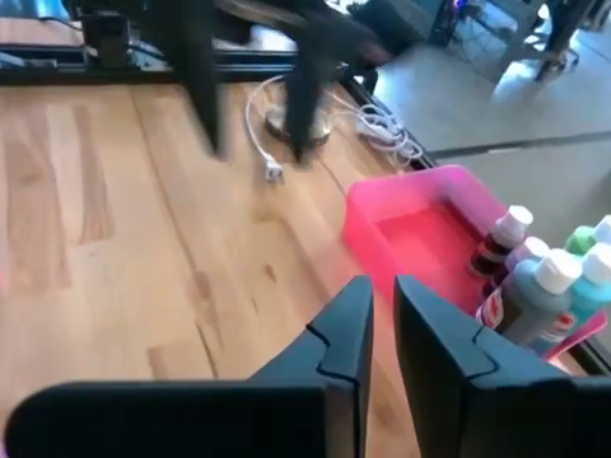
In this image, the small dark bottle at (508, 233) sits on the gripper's right.
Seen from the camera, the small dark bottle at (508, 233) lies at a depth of forty-five centimetres.
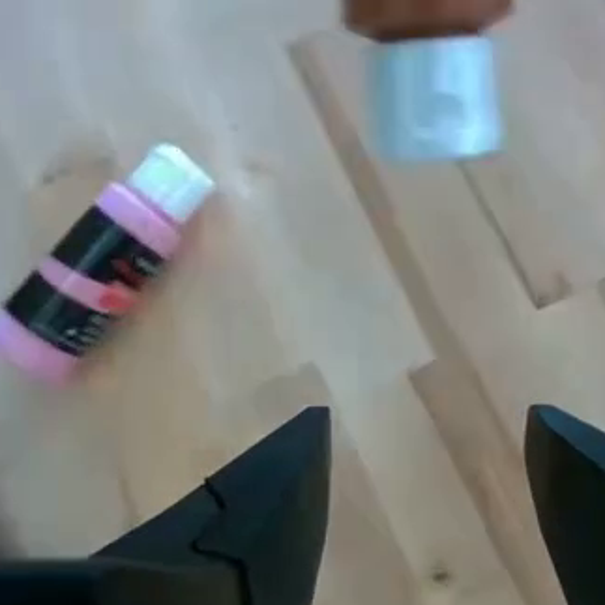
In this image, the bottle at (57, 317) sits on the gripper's left.
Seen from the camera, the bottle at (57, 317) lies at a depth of twenty-two centimetres.
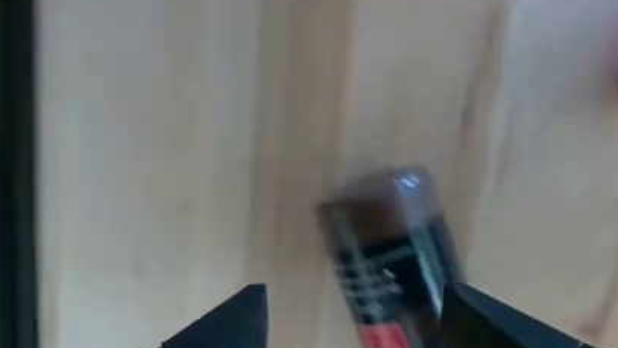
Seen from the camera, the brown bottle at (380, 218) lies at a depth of twelve centimetres.
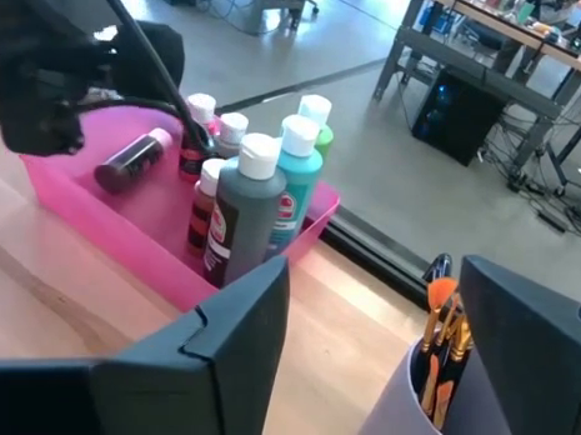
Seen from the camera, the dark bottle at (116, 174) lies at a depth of forty-one centimetres.
